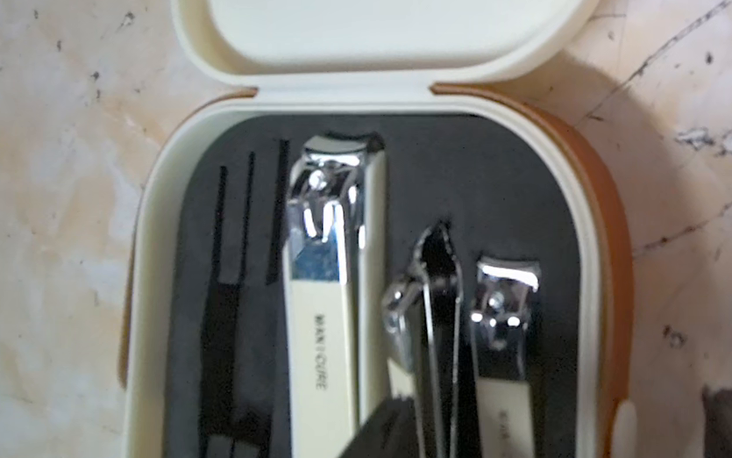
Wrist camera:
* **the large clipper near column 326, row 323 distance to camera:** 0.121 m
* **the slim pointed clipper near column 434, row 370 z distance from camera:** 0.112 m
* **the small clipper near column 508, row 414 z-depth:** 0.104 m
